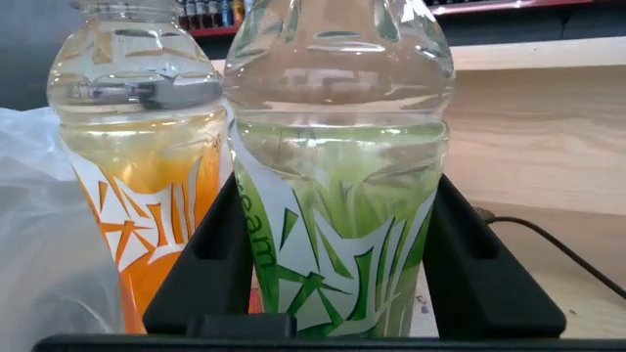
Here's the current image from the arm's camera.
The surface at (239, 270) vs the surface at (602, 54), which is nearer the lens? the surface at (239, 270)
The surface at (76, 68) vs the surface at (27, 165), which is nearer the lens? the surface at (76, 68)
The surface at (10, 298) vs the surface at (470, 135), which is nearer the lens? the surface at (10, 298)
Check: the surface at (71, 258) nearer than 9.6 cm to camera? Write 1 for yes and 0 for no. 0
How far is the surface at (602, 54) away from the surface at (27, 165)? 36.5 cm
